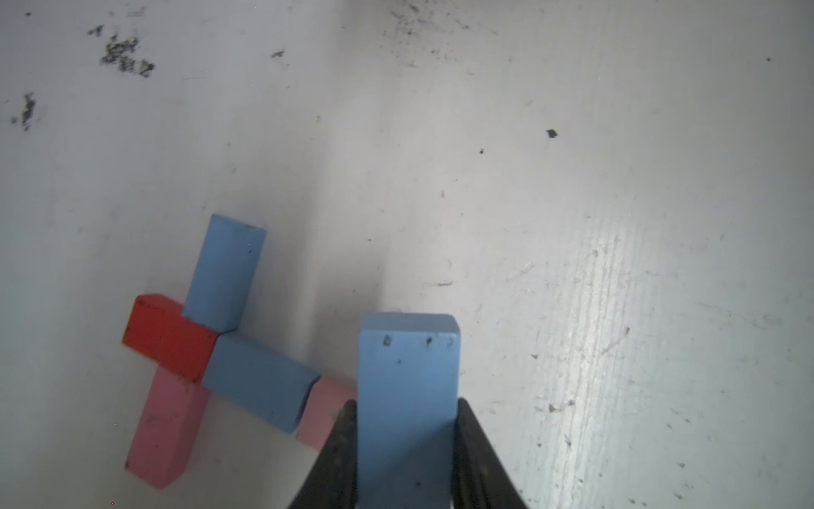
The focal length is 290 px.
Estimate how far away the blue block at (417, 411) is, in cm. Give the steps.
Physical size: about 2.7 cm
Endpoints: (357, 410), (456, 413)
Size in the image = sqrt((456 - 357)^2 + (413 - 410)^2) = 99 px
Depth = focal length * physical size / size in the image = 290 * 2.7 / 99 = 7.9 cm
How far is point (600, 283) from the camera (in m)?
0.149
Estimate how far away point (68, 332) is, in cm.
19.7
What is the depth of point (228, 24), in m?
0.195
